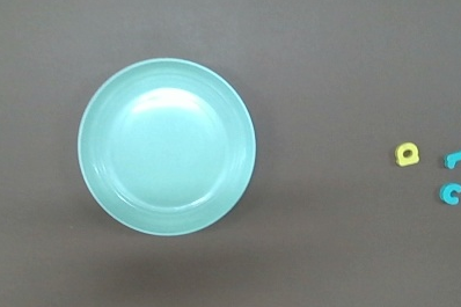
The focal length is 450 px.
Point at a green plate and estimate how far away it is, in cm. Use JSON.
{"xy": [167, 147], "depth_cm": 52.0}
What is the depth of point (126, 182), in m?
0.525
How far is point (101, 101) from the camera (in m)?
0.499
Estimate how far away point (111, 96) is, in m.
0.502
